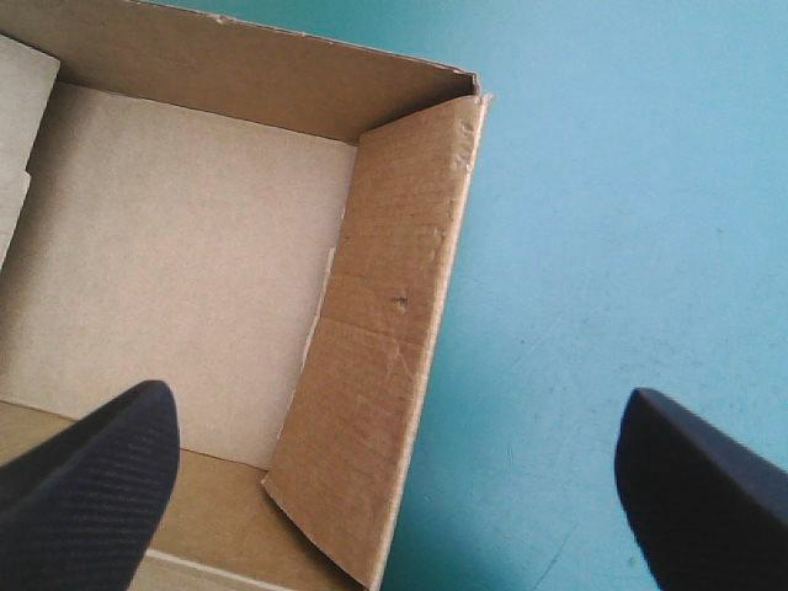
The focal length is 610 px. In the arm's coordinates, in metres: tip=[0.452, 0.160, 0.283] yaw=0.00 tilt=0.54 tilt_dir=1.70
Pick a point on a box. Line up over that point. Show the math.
Box: pixel (237, 234)
Spot straight below the gripper: (413, 406)
Offset right in the image ≈ -0.099 m
Offset up in the image ≈ 0.081 m
Image right, in the arm's axes = (cos(yaw), sin(yaw)) = (cos(0.00), sin(0.00)) = (1.000, 0.000)
Image up, in the arm's axes = (-sin(yaw), cos(yaw)) = (0.000, 1.000)
Move = offset right * image right + offset up * image up = -0.099 * (1.000, 0.000) + 0.081 * (0.000, 1.000) = (-0.099, 0.081) m
Target = tip + move = (0.452, 0.160) + (-0.099, 0.081) = (0.353, 0.241) m
Length of the move = sqrt((-0.099)^2 + 0.081^2) = 0.128 m
Lined up before the move (within 0.02 m)? 0.128 >= 0.02, so no
